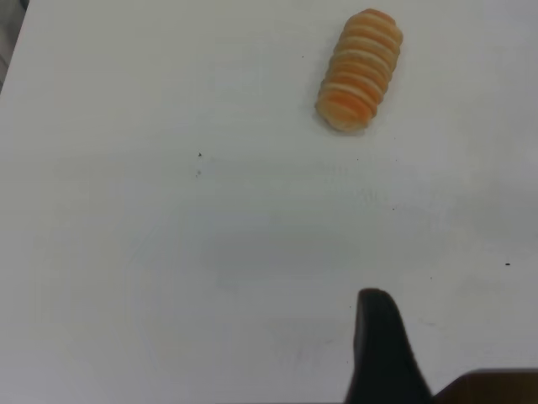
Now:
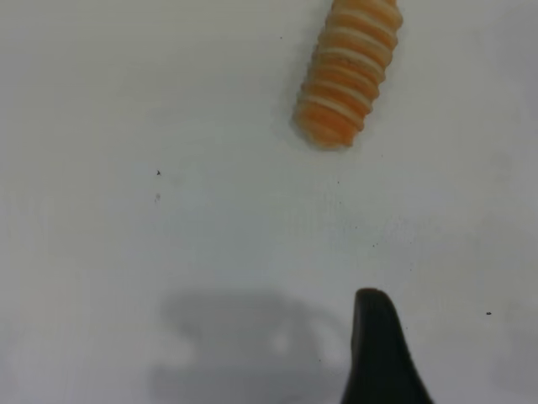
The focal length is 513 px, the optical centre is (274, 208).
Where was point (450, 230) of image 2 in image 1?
[461, 196]
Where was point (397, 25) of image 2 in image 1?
[398, 39]
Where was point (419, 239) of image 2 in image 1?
[433, 204]
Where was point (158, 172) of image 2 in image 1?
[199, 154]
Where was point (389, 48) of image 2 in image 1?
[394, 53]
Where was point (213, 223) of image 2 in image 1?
[248, 193]
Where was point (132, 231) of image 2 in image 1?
[175, 200]
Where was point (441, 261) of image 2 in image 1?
[456, 222]
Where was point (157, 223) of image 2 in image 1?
[198, 193]
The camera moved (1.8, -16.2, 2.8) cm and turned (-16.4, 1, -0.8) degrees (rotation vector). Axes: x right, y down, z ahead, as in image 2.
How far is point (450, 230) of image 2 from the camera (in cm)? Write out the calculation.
In image 1: (461, 196)
Lens distortion: small
Corrected for the turn = (461, 196) rotated by (16.4, -1, 0.8) degrees = (461, 47)
Disparity in y = 47 - 230 = -183 px
Pixels from centre = 47 - 208 = -161 px
Depth = (focal length × move down - pixels from centre × move ahead) / disparity = (513 × (-16.2) - (-161) × 2.8) / (-183) = (-8310.6 - (-450.8)) / (-183) = -7859.8 / (-183) = 42.9 cm
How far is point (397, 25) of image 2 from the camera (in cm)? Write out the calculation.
In image 1: (398, 39)
Lens distortion: small
Corrected for the turn = (398, 39) rotated by (16.4, -1, 0.8) degrees = (411, -143)
Disparity in y = -143 - 25 = -168 px
Pixels from centre = -143 - 208 = -351 px
Depth = (focal length × move down - pixels from centre × move ahead) / disparity = (513 × (-16.2) - (-351) × 2.8) / (-168) = (-8310.6 - (-982.8)) / (-168) = -7327.8 / (-168) = 43.6 cm
